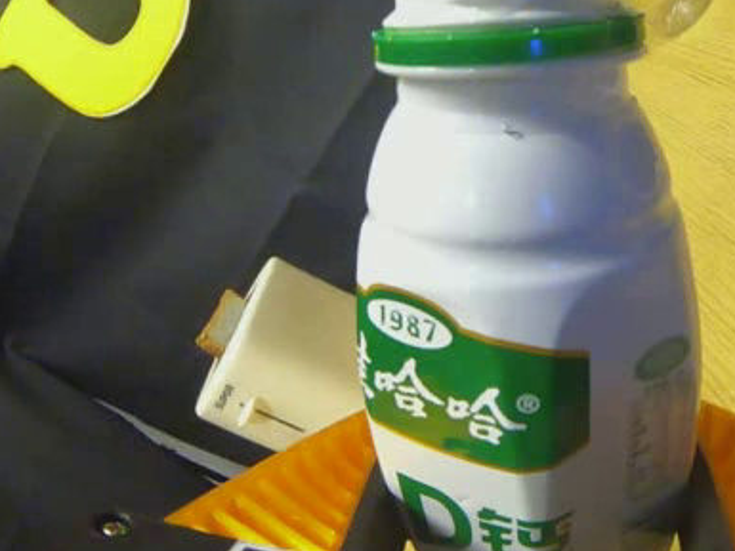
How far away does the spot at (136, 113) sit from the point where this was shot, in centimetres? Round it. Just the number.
79

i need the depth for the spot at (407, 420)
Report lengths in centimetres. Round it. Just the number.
10

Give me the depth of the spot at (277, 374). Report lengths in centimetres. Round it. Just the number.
50

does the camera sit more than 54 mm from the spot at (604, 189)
Yes.

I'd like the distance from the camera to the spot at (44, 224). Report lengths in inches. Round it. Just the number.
34

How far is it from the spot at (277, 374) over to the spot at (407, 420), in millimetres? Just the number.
413

